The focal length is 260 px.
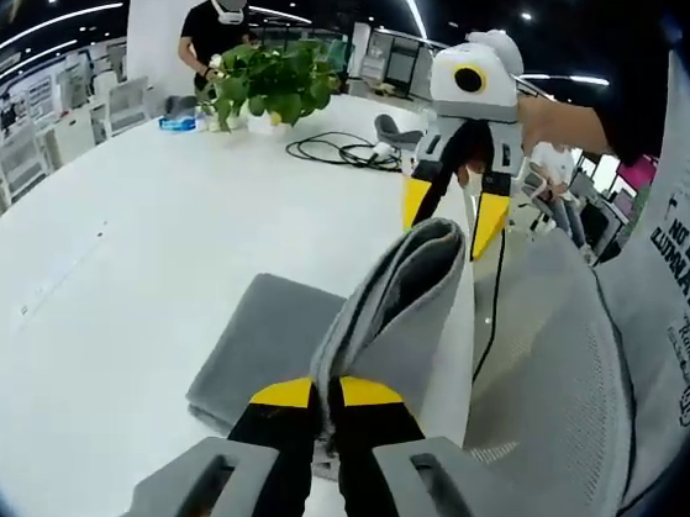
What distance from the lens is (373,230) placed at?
1.424 feet

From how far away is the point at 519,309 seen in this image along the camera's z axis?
0.991 feet

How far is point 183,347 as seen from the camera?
0.225m

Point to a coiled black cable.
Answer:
[335,153]

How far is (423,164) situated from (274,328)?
22.0 cm

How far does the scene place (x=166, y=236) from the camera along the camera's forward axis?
1.084ft

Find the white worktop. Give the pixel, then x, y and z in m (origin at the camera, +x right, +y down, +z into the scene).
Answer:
(112,280), at (-0.317, 0.030, 0.251)

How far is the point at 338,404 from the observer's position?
9.1 centimetres

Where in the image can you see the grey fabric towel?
[378,317]

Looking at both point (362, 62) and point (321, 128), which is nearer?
point (321, 128)

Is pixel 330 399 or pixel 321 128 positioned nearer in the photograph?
pixel 330 399

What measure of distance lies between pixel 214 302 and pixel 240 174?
12.55 inches

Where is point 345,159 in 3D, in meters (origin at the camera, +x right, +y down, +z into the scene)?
(0.001, -0.247, 0.623)

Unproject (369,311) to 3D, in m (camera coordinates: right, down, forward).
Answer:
(0.013, 0.027, 0.132)

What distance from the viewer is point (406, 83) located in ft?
15.867

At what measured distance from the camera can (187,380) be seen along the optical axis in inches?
7.94

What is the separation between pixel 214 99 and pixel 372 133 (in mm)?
551

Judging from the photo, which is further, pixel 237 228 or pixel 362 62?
pixel 362 62

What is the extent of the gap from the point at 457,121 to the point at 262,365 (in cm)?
30.1

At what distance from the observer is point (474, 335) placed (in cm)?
31.6

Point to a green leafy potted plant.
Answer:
(270, 80)
